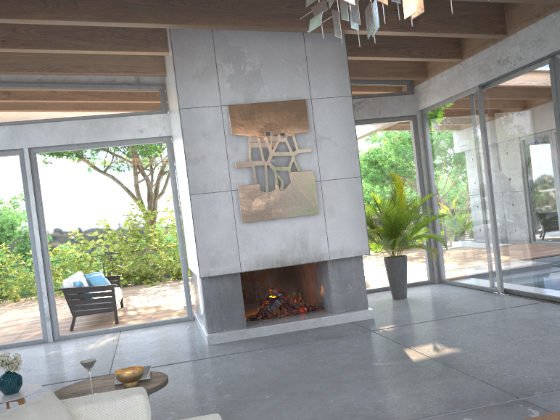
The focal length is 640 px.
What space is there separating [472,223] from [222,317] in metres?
3.80

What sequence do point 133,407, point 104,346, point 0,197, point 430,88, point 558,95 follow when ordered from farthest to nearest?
point 430,88
point 0,197
point 104,346
point 558,95
point 133,407

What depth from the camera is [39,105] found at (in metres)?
9.04

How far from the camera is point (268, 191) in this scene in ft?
24.4

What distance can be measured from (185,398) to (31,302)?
183 inches

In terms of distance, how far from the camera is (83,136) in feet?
29.8

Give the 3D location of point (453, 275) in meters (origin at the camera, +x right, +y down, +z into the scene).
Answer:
(2.62, 0.99, 9.64)

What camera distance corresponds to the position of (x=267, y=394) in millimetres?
4947

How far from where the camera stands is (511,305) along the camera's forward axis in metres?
7.45

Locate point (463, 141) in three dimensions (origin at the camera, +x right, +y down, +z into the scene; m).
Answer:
(2.56, -0.95, 8.89)

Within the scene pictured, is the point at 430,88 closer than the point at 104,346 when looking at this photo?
No

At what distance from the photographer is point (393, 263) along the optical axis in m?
8.85

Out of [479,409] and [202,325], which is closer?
[479,409]

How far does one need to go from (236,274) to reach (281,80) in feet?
7.58

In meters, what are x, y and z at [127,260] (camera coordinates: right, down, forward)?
(-2.17, 0.72, 9.21)

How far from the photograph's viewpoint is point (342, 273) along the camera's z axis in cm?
775

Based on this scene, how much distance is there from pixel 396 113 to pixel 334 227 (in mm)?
3195

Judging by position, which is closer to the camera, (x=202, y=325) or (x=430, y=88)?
(x=202, y=325)

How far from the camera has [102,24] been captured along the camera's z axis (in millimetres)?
6626

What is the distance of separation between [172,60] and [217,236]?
205cm

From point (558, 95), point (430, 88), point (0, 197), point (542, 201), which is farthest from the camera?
point (430, 88)

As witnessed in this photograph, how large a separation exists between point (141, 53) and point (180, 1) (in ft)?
4.05

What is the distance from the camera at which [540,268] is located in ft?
24.8
